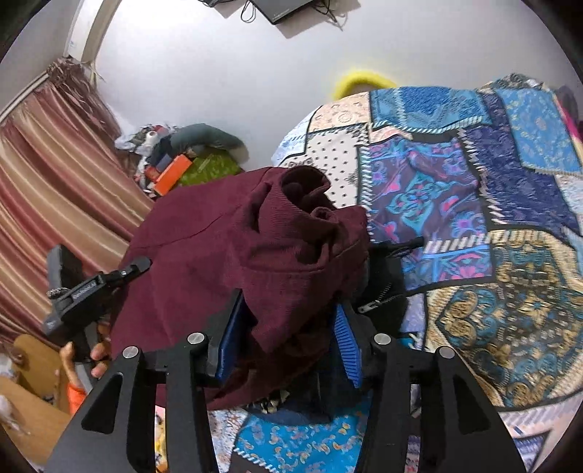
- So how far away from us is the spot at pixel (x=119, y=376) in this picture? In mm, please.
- About 51 millimeters
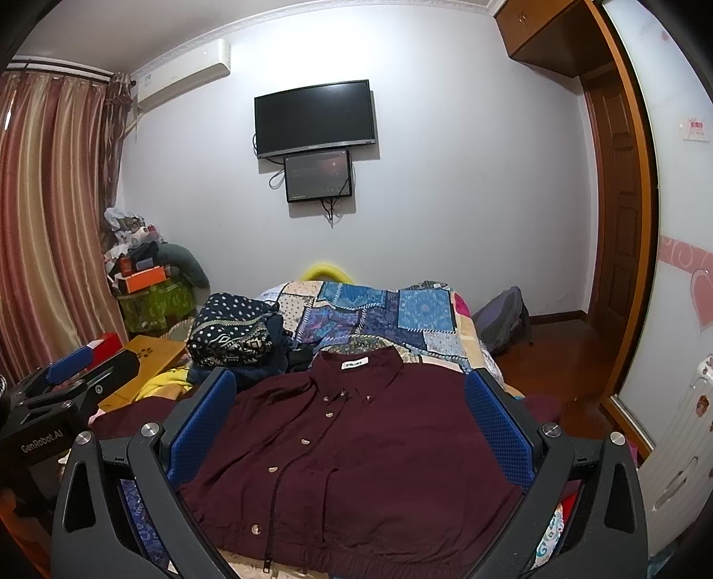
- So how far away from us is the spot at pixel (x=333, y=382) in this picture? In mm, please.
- About 521 millimeters
